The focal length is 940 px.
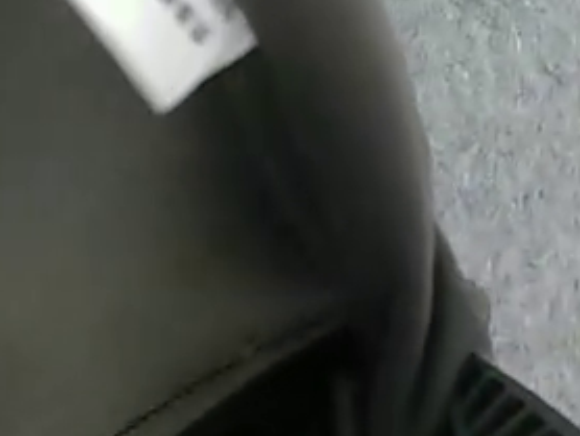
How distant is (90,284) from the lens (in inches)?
5.98

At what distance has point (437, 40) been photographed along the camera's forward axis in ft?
0.876

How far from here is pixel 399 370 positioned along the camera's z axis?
0.125 meters

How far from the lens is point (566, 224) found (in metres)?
0.298

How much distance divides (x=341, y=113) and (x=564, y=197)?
0.585 feet

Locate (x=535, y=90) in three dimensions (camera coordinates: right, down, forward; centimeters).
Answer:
(7.7, -4.1, 29.0)

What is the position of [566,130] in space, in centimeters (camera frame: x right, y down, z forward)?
(9.0, -2.9, 29.9)

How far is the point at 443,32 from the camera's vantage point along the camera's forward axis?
0.269 m

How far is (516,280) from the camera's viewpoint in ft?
0.926

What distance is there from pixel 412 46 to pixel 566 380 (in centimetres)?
12.0

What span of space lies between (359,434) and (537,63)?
0.199 metres

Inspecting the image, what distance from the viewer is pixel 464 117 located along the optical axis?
27.2cm

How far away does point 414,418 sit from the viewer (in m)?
0.121

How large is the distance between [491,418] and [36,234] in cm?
7.6

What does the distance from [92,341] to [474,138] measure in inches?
6.04

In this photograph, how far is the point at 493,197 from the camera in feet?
0.914

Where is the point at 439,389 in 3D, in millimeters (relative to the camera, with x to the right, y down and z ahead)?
(19, 22, 121)
